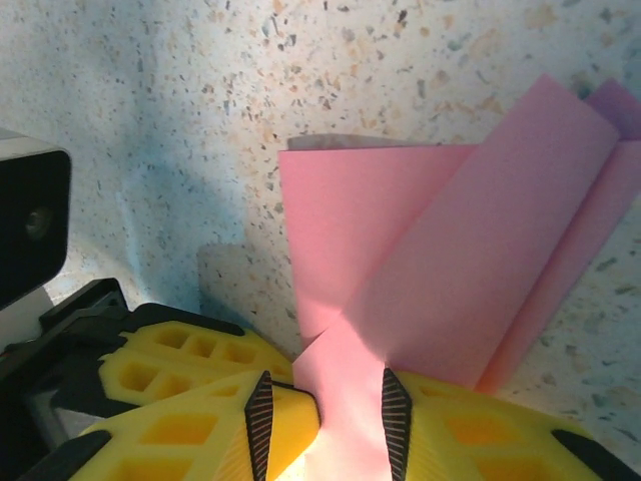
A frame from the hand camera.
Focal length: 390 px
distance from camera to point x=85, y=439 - 6.1 cm.
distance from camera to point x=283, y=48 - 10.0 cm.
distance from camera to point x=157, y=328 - 13.3 cm.
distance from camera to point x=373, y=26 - 8.2 cm.
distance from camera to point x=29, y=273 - 11.3 cm.
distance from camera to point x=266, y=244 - 12.6 cm.
